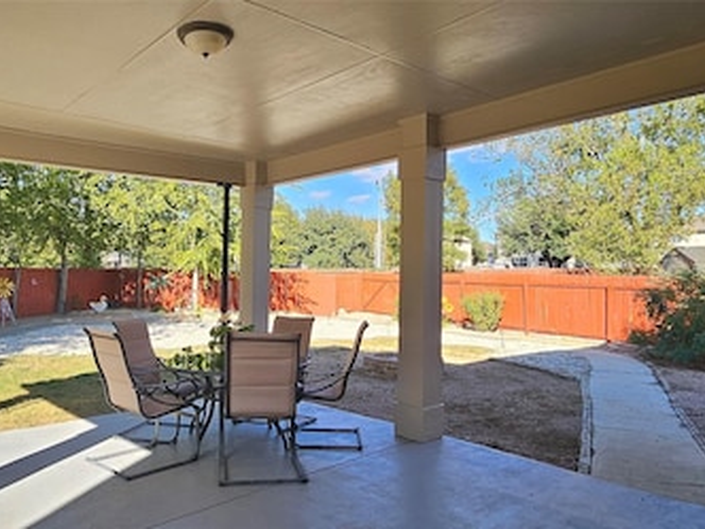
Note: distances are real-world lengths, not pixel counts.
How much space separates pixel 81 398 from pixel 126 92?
3286 millimetres

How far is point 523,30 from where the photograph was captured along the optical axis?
2585 mm

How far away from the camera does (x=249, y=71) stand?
2.86m

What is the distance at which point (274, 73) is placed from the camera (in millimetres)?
2917

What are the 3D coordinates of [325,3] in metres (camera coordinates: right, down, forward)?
(-0.11, -1.01, 2.17)

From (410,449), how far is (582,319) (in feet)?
27.7

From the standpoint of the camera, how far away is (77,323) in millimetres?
11666

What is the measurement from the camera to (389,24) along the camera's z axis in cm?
240

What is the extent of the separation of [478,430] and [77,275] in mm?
12436

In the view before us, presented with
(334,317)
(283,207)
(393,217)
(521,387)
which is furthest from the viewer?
(393,217)

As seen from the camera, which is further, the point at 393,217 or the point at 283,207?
the point at 393,217

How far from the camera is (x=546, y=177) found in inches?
592

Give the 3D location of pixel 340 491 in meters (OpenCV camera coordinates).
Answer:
(-0.08, 1.24, 3.09)

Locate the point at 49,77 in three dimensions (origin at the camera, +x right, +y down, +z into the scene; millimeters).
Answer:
(-1634, -1011, 2809)

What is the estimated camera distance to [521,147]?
15.7m

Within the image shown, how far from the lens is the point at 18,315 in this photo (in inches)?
479

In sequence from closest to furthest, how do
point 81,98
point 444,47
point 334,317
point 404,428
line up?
point 444,47 < point 81,98 < point 404,428 < point 334,317

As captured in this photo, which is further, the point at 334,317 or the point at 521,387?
the point at 334,317

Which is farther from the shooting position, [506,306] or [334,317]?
[334,317]

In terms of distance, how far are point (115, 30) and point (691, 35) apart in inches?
101

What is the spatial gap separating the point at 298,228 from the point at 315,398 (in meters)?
26.7

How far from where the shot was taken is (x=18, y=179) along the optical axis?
32.8ft

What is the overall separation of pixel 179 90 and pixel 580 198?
1244 cm
